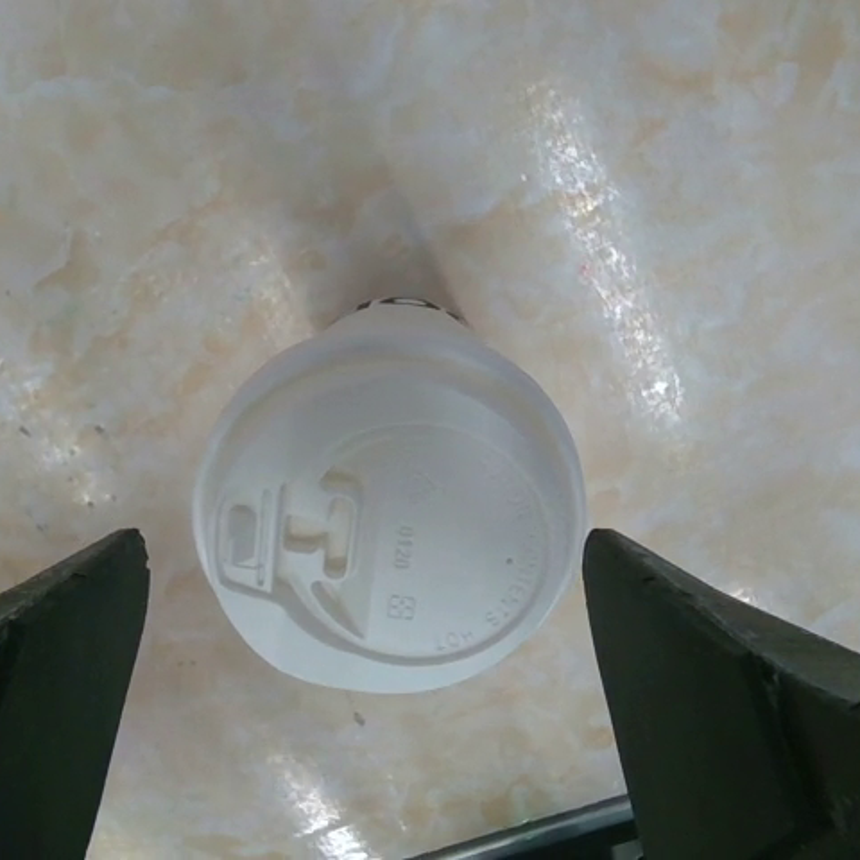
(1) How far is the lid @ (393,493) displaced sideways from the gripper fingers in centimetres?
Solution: 0.6cm to the right
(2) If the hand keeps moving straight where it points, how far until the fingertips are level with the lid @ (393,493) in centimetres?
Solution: Approx. 1.6cm
